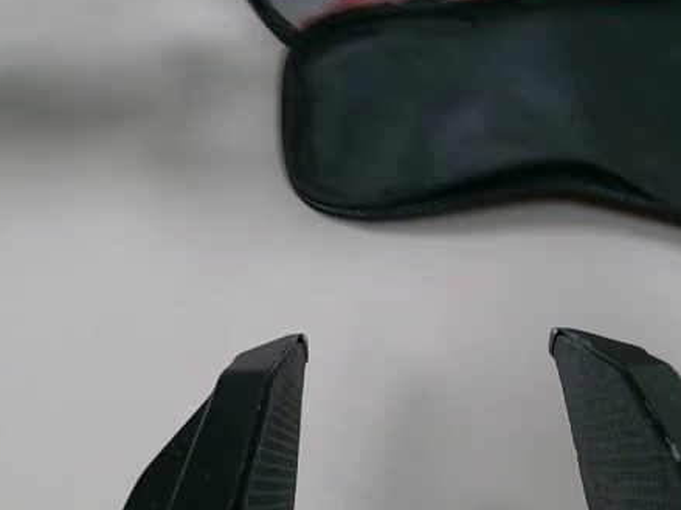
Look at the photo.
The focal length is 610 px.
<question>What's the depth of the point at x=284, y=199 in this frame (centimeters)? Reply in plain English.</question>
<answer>Estimated at 23.0 centimetres.</answer>
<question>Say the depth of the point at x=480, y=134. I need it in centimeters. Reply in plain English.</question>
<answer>It's roughly 22.5 centimetres from the lens.</answer>
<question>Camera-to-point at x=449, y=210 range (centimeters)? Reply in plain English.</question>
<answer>Depth: 21.1 centimetres.</answer>
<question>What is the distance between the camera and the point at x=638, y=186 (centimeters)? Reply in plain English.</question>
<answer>Close to 19.8 centimetres.</answer>
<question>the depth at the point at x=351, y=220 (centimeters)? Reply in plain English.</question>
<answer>It's 21.7 centimetres away.</answer>
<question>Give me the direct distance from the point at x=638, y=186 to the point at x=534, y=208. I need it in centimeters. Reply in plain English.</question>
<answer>approx 3.4 centimetres</answer>
